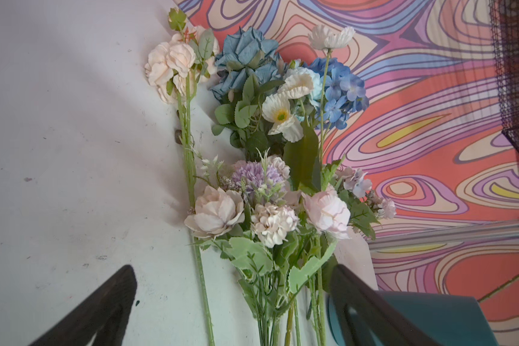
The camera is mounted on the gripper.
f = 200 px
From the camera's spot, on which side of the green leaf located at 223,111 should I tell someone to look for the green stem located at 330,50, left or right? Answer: right
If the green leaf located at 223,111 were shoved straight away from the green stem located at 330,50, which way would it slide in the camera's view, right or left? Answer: left
